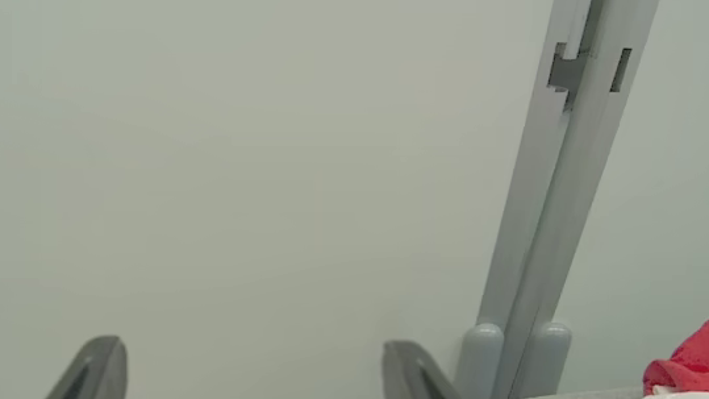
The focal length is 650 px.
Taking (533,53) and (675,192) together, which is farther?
(675,192)

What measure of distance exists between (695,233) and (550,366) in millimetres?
182

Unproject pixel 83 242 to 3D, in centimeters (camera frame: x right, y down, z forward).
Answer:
(-24.9, 3.8, 56.5)

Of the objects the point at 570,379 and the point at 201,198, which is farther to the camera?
the point at 570,379

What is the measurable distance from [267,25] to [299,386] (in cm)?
35.9

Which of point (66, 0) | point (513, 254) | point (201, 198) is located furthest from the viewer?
point (513, 254)

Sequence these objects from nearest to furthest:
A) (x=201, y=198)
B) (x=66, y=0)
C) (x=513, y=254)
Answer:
(x=66, y=0) → (x=201, y=198) → (x=513, y=254)

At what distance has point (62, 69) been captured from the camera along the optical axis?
20.12 inches

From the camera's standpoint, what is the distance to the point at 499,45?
1.901 feet

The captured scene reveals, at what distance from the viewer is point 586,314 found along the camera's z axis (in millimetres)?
694

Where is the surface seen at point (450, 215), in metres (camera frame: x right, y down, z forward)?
(0.086, 0.017, 0.626)

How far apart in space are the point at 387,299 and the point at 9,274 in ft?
1.206

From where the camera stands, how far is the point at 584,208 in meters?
0.648

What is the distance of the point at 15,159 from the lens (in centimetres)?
52.6

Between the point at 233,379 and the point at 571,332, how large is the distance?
347 millimetres

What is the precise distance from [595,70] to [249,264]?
0.339m

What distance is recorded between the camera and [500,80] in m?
0.590

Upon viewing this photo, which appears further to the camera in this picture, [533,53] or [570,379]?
[570,379]

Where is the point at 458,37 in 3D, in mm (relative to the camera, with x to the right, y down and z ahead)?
(80, -127, 570)

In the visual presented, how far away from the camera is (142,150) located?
54.7 centimetres

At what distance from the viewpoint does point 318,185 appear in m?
0.591

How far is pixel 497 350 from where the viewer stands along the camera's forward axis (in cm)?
67.1

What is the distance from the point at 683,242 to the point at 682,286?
50 millimetres
